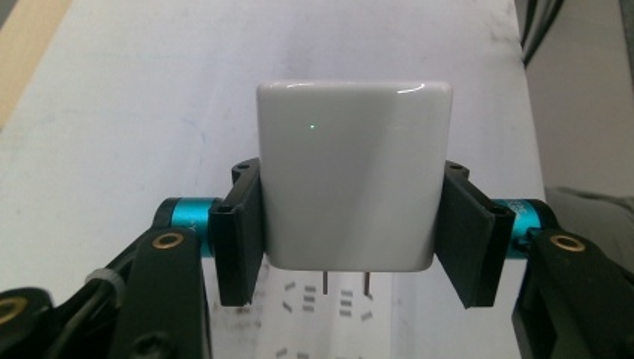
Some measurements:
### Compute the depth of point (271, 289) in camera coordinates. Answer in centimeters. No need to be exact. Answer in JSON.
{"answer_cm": 22}

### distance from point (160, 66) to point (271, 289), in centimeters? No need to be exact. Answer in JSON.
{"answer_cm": 26}

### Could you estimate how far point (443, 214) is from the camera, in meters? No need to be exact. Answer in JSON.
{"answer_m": 0.08}

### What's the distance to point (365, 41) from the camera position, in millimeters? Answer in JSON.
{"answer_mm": 339}

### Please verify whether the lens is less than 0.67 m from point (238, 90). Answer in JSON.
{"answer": true}

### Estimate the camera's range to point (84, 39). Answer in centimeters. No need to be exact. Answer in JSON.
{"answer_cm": 35}

